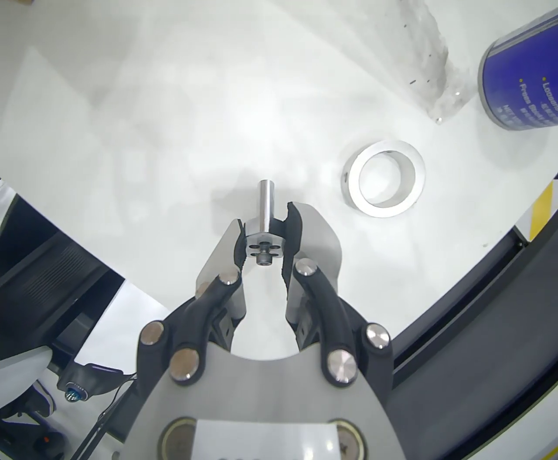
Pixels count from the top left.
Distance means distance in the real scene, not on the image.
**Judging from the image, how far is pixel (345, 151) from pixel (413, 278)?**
11 centimeters.

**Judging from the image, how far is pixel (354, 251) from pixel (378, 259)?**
2 centimeters.

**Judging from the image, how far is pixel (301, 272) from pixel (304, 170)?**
8 centimeters.

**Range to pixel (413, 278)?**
16 centimeters.

